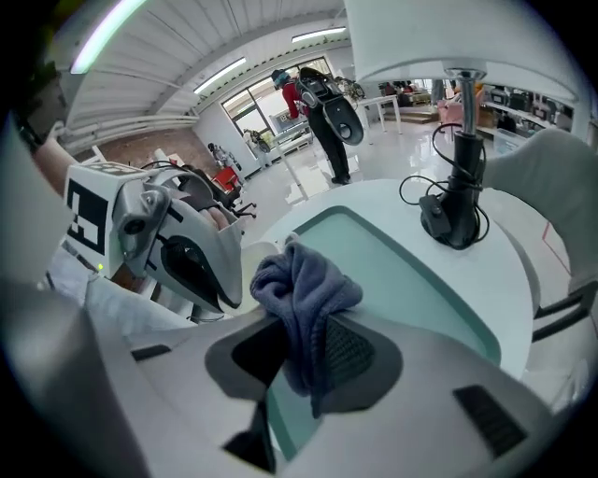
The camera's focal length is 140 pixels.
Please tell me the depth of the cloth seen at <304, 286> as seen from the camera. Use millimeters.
97 millimeters

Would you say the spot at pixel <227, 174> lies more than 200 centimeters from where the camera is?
Yes

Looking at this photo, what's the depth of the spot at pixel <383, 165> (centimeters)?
151.5 centimeters

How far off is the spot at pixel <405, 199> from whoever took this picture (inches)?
8.8 inches

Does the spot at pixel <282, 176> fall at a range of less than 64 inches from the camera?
No

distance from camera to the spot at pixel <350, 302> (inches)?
3.9 inches

